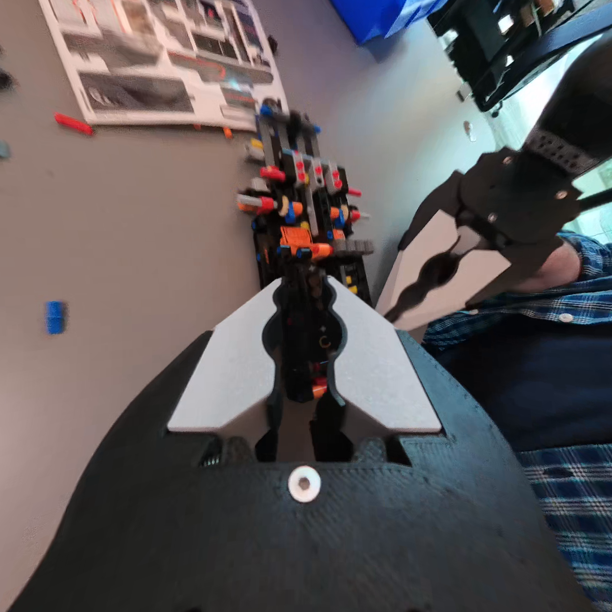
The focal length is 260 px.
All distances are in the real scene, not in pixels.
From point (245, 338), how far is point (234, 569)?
0.060 metres

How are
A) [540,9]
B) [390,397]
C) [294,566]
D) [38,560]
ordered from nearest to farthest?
[294,566], [390,397], [38,560], [540,9]

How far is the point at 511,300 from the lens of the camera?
33.4cm

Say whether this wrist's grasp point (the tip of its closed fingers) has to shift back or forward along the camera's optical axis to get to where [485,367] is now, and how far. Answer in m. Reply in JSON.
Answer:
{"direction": "forward", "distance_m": 0.144}

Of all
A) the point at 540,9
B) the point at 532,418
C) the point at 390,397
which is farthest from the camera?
the point at 540,9

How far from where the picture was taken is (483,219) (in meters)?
0.183

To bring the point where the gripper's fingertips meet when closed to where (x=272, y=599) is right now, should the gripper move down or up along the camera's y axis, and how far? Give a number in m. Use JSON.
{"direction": "down", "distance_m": 0.058}

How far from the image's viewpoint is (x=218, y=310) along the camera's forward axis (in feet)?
0.550

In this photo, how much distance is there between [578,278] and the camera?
297 millimetres

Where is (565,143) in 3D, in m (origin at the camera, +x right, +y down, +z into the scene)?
(0.146, -0.091, 0.144)

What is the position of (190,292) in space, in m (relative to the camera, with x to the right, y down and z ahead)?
(-0.072, -0.008, 0.161)

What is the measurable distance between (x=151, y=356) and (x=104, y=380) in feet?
0.076

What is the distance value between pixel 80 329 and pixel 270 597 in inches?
5.82

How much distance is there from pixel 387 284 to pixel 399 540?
0.178 metres

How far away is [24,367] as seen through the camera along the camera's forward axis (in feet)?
0.390

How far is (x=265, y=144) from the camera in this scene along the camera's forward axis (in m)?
0.185

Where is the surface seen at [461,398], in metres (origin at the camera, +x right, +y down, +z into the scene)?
(0.042, 0.025, 0.070)

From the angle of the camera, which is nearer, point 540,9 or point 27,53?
point 27,53

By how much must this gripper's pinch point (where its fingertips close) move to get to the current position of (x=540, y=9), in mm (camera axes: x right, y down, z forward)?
(880, -1097, 812)

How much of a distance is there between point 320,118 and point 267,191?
0.415ft

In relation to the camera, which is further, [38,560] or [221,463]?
[38,560]

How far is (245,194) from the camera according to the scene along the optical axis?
177 millimetres

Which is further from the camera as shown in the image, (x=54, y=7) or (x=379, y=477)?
(x=54, y=7)

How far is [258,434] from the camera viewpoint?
2.91 inches

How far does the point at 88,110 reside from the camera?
0.147m

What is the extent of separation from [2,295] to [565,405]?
38.6 cm

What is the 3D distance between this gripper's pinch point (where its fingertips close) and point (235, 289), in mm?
54
